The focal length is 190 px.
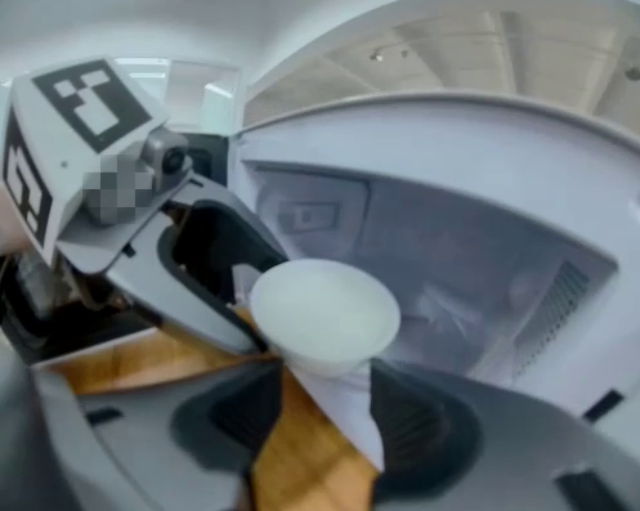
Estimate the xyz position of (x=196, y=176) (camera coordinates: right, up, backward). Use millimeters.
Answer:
(-99, 64, -136)

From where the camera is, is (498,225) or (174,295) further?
(498,225)

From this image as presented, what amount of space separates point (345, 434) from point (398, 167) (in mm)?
209

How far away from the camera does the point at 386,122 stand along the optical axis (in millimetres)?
69

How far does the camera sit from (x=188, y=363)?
0.195 metres

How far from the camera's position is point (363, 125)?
7.8 centimetres

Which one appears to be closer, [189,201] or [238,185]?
[189,201]

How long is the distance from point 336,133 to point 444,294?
12.87 inches

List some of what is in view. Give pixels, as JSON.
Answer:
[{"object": "bowl", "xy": [322, 312]}]

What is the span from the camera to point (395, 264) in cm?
37.7

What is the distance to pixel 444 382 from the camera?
53 millimetres

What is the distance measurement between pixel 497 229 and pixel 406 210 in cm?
15.7

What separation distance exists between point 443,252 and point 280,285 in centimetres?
29.5

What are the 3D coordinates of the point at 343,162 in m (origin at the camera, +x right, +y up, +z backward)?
(0.012, 0.047, -0.093)

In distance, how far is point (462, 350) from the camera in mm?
197

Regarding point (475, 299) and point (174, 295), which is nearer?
point (174, 295)

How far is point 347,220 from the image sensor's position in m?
0.385

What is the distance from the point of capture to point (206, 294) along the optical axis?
96 millimetres
